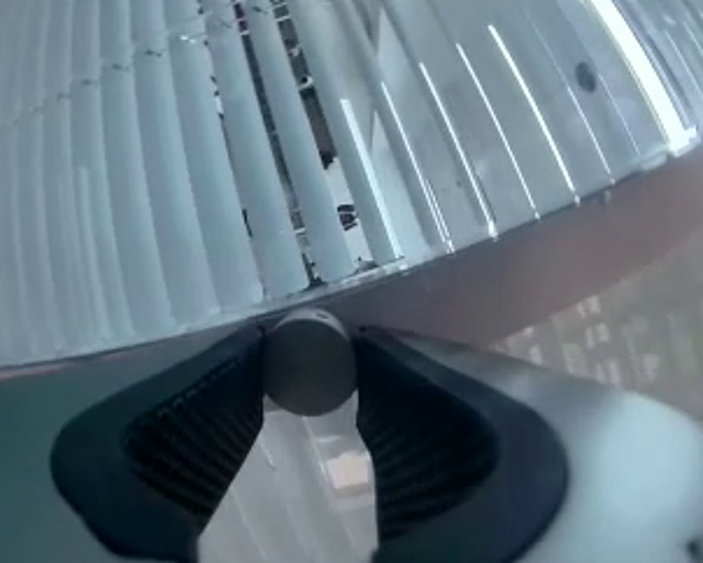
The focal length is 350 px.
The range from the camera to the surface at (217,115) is five inches.
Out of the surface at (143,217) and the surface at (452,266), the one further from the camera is the surface at (143,217).
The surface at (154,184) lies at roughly five inches from the camera.
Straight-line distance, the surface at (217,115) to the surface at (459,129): four inches.
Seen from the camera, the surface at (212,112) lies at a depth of five inches.
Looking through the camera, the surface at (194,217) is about five inches away.
